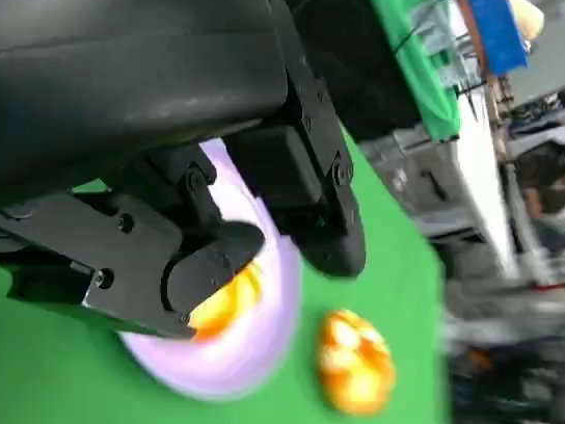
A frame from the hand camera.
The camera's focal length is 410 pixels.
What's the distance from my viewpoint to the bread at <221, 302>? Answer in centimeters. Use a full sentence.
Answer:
The z-distance from the camera to the bread at <221, 302> is 30.8 centimeters.
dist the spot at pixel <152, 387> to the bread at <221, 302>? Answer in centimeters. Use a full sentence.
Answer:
The bread at <221, 302> lies at a distance from the spot at pixel <152, 387> of about 7.5 centimeters.
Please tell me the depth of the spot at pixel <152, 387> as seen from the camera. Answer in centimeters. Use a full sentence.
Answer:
The camera sees the spot at pixel <152, 387> at a depth of 25.8 centimeters.
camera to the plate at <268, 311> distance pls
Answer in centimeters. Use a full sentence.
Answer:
The range from the camera to the plate at <268, 311> is 36.4 centimeters.
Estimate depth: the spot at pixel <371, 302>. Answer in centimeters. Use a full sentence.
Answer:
The z-distance from the camera to the spot at pixel <371, 302> is 52.6 centimeters.
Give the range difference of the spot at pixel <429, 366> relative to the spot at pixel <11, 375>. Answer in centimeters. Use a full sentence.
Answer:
The depth of the spot at pixel <429, 366> exceeds that of the spot at pixel <11, 375> by 39.8 centimeters.
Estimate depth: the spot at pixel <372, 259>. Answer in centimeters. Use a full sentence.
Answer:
The estimated depth of the spot at pixel <372, 259> from the camera is 57.0 centimeters.
